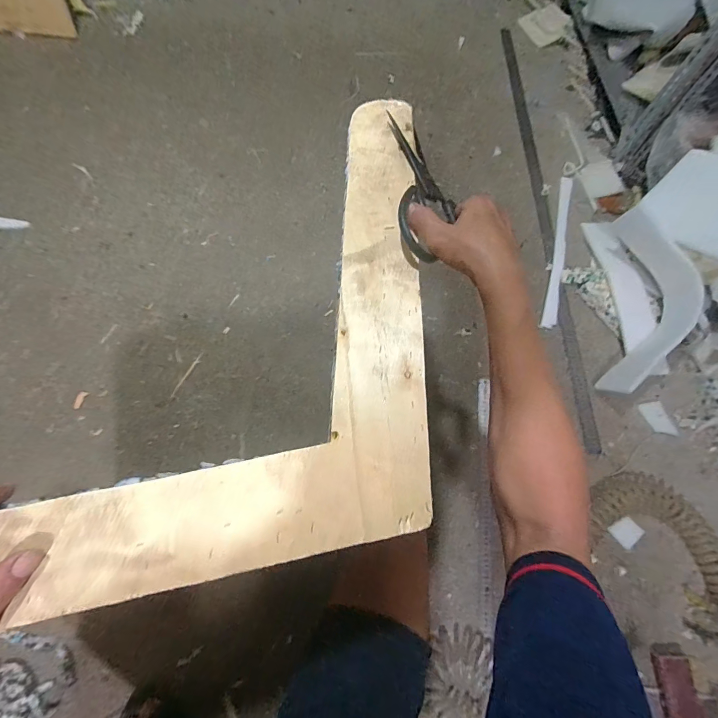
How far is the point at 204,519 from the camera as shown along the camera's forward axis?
10.83 inches

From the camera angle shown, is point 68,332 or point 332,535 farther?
point 68,332

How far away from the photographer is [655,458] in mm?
823

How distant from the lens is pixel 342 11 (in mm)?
1355

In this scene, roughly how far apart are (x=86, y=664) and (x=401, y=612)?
60.6 cm

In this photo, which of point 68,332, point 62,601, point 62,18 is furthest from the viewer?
point 62,18

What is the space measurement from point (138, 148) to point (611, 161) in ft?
4.809

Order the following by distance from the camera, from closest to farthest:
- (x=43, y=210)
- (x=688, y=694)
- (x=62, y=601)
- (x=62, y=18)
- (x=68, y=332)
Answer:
1. (x=62, y=601)
2. (x=688, y=694)
3. (x=68, y=332)
4. (x=43, y=210)
5. (x=62, y=18)

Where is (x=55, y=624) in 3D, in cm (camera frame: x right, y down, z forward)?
(-56.0, 48.9, 65.1)

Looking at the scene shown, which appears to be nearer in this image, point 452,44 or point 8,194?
point 8,194

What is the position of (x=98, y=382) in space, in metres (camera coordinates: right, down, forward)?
(-0.604, 0.055, 0.819)

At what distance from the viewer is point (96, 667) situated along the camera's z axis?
647mm

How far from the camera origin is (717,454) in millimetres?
815

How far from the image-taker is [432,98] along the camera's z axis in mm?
1225

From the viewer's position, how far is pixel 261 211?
40.07 inches

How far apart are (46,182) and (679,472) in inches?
71.34

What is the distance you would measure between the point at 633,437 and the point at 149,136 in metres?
1.583

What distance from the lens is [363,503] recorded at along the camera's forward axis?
0.934 feet

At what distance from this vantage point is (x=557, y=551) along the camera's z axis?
26.9cm

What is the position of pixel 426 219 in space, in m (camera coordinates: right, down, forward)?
(0.068, -0.141, 0.356)

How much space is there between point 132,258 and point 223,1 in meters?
1.214

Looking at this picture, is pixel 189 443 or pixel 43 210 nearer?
pixel 189 443

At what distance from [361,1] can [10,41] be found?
1.254 m
